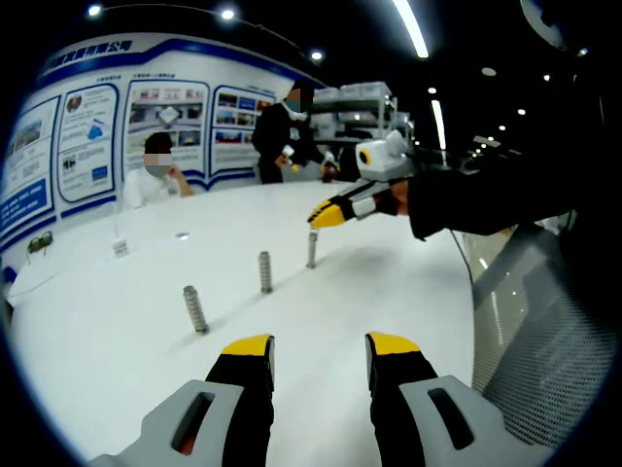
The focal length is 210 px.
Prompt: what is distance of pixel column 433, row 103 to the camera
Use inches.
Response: 132.1 in

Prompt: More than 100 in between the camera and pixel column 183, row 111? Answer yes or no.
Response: No

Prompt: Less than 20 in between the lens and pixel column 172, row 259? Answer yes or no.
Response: Yes

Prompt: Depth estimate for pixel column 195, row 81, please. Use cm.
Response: 142.0 cm

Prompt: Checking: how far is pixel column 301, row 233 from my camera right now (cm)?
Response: 48.8 cm

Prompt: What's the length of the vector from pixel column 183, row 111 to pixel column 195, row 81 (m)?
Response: 0.383 m

